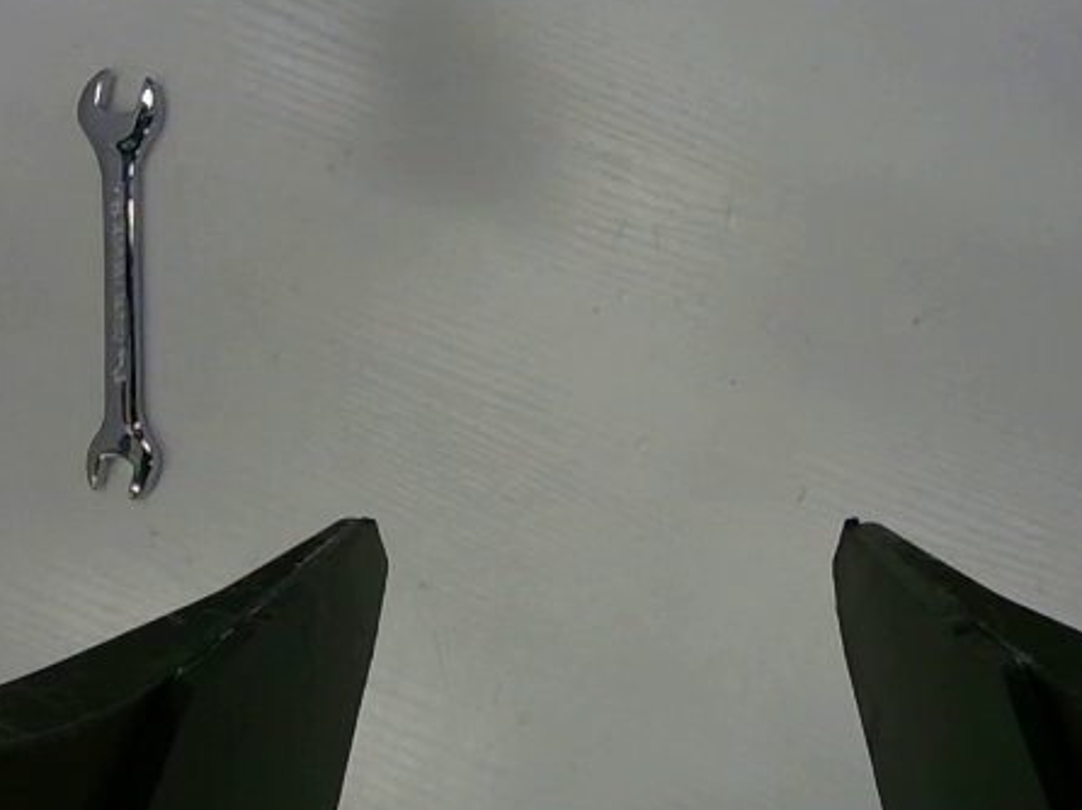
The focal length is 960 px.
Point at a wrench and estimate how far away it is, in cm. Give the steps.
Position in the image: (122, 134)
Edge pixels: (121, 112), (121, 457)
Apparent size = 457 - 112 = 345 px
Actual size: about 12.1 cm
Depth = focal length * actual size / apparent size = 960 * 12.1 / 345 = 33.7 cm
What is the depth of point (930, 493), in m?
0.305
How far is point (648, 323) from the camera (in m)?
0.316
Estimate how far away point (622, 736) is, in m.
0.306
